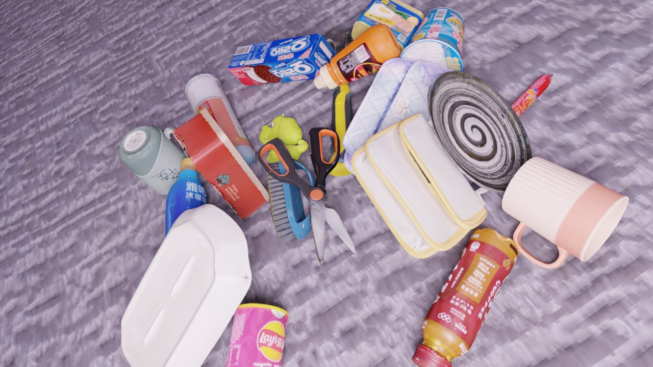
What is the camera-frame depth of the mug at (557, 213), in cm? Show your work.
Edge pixels: (504, 191), (606, 240)
Actual span across the line of sight ≈ 13.3 cm
Span in pixels = sqrt((606 - 504)^2 + (240 - 191)^2) = 113 px
Focal length ≈ 470 px
Depth = focal length * actual span / span in pixels = 470 * 13.3 / 113 = 55.3 cm
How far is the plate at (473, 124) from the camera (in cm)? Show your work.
Edge pixels: (434, 80), (517, 170)
Actual span across the line of sight ≈ 15.9 cm
Span in pixels = sqrt((517 - 434)^2 + (170 - 80)^2) = 122 px
Depth = focal length * actual span / span in pixels = 470 * 15.9 / 122 = 61.3 cm
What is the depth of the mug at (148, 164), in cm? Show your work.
Edge pixels: (127, 133), (176, 179)
Actual span across the line of sight ≈ 11.7 cm
Span in pixels = sqrt((176 - 127)^2 + (179 - 133)^2) = 67 px
Depth = focal length * actual span / span in pixels = 470 * 11.7 / 67 = 82.1 cm
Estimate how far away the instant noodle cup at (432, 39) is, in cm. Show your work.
Edge pixels: (401, 53), (462, 53)
Actual span across the line of sight ≈ 9.7 cm
Span in pixels = 462 - 401 = 61 px
Depth = focal length * actual span / span in pixels = 470 * 9.7 / 61 = 74.7 cm
